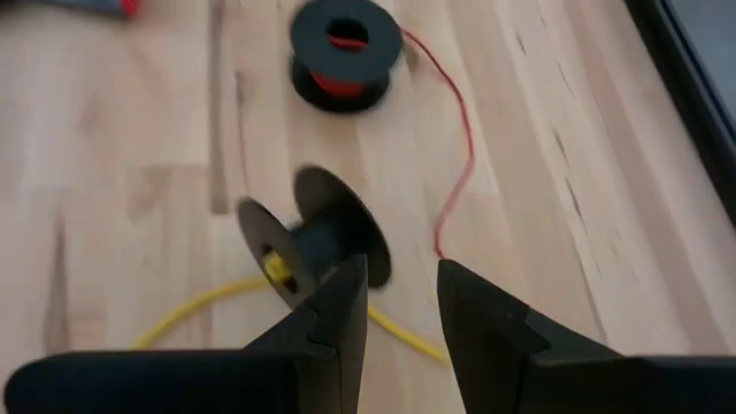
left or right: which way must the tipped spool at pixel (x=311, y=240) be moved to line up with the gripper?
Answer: right
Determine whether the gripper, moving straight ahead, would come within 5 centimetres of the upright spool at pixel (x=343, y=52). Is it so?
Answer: no
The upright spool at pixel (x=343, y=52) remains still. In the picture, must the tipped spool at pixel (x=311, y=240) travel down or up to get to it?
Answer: up
